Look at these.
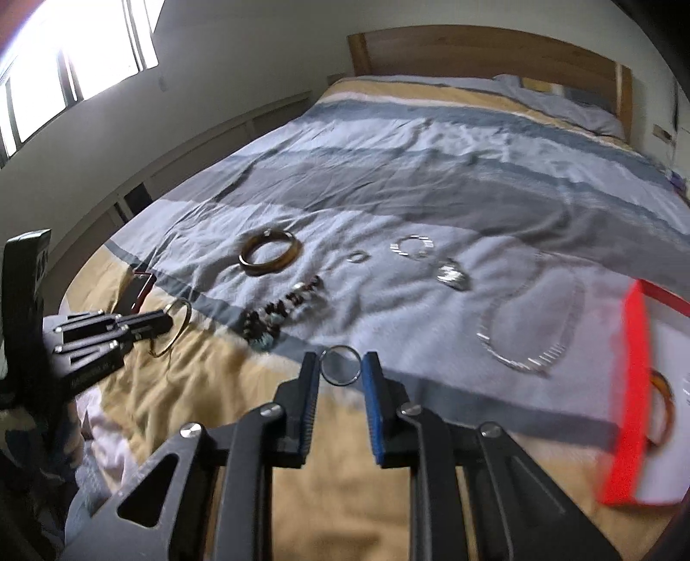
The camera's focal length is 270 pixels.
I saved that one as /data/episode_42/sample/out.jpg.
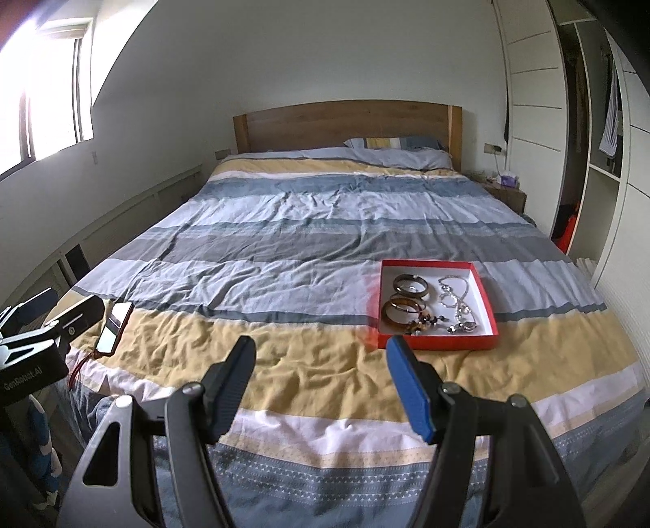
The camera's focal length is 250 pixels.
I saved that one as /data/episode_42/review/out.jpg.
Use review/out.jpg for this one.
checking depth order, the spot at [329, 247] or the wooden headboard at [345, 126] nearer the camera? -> The spot at [329, 247].
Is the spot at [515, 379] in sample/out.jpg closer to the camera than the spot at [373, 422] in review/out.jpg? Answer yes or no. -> Yes.
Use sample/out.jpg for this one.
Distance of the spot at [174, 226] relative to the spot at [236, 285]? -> 0.26 meters.
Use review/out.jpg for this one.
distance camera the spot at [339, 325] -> 0.42 meters.
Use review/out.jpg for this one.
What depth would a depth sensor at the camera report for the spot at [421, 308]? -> 0.44 meters.
